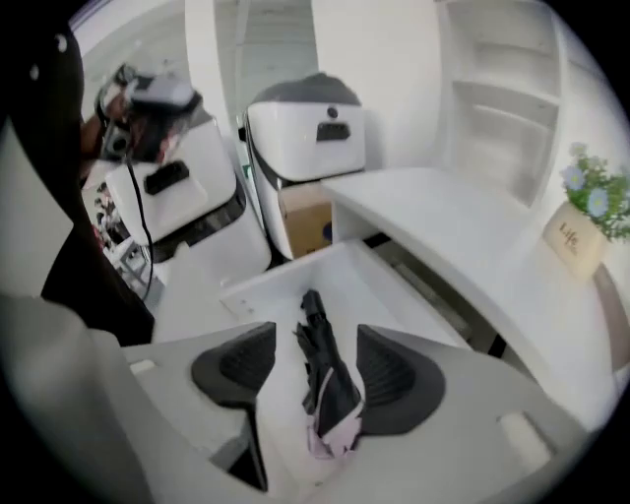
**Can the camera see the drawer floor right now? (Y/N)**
Y

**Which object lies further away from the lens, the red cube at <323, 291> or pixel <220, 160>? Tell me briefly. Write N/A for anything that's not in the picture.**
N/A

